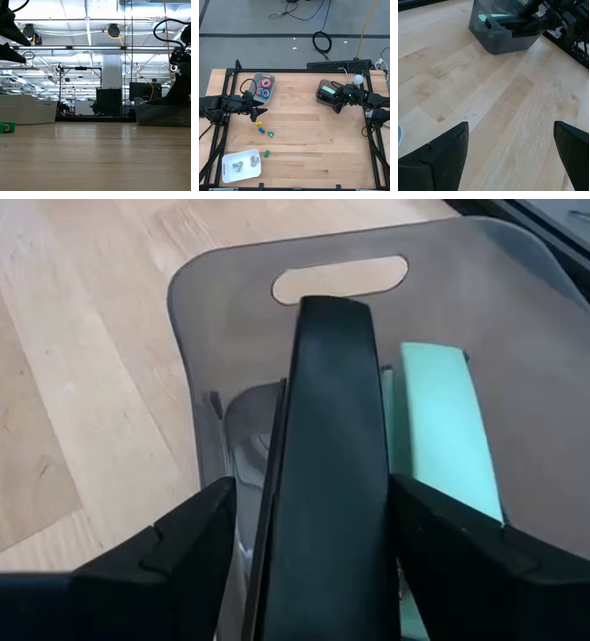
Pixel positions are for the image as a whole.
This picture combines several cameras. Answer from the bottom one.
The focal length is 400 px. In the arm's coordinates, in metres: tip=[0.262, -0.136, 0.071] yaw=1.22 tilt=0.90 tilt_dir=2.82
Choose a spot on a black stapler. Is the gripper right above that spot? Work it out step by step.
Black stapler: pixel (326, 439)
Spot straight below the gripper: (310, 490)
Error right in the picture ≈ 0.004 m
Error up in the picture ≈ 0.010 m
Picture right, in the arm's axes = (cos(yaw), sin(yaw)) = (cos(1.22), sin(1.22)) = (0.344, 0.939)
Picture up, in the arm's axes = (-sin(yaw), cos(yaw)) = (-0.939, 0.344)
Move = error right × picture right + error up × picture up = 0.004 × (0.344, 0.939) + 0.010 × (-0.939, 0.344) = (-0.008, 0.007) m
New position = tip + move = (0.262, -0.136) + (-0.008, 0.007) = (0.254, -0.129) m
Distance to move = √((-0.008)² + 0.007²) = 0.011 m
Lined up (within 0.02 m)? 0.011 < 0.02, so yes
